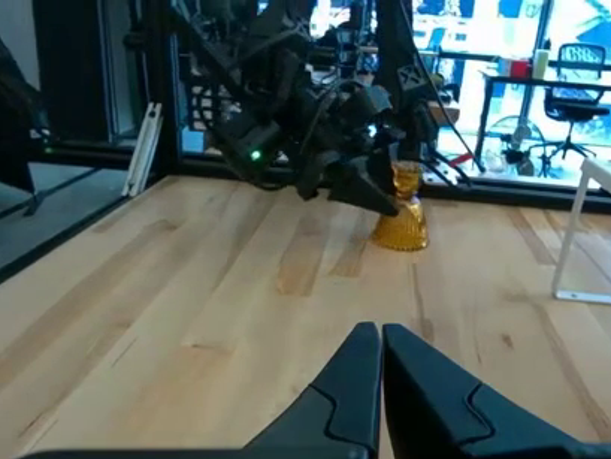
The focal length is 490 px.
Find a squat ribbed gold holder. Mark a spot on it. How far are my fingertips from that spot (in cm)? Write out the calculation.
Where the fingertips would meet: at (391, 352), depth ≈ 10.9 cm
Squat ribbed gold holder: at (401, 233), depth ≈ 55.6 cm
Ahead = object depth − fingertip depth = 55.6 − 10.9 = 44.7 cm
Right of the fingertips ≈ 5.4 cm
Down from the fingertips ≈ -5.9 cm
Straight-line distance = √(ahead² + right² + down²) = √(44.7² + 5.4² + (-5.9)²) = 45.4 cm
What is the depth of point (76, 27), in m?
0.830
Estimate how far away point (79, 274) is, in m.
0.459
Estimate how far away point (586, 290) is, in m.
0.496
